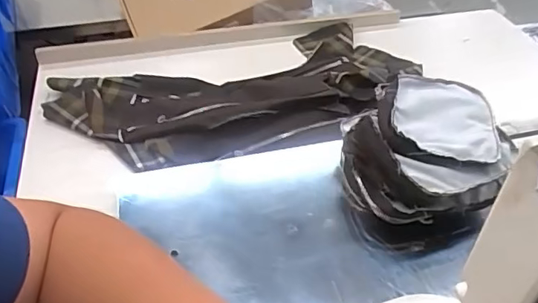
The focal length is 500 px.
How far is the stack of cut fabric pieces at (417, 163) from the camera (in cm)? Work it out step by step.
Opposite edges: (412, 74), (412, 252)
Physical size: about 19.2 cm
Apparent size = 252 - 74 = 178 px
Distance from the camera = focal length * physical size / apparent size = 500 * 19.2 / 178 = 53.9 cm
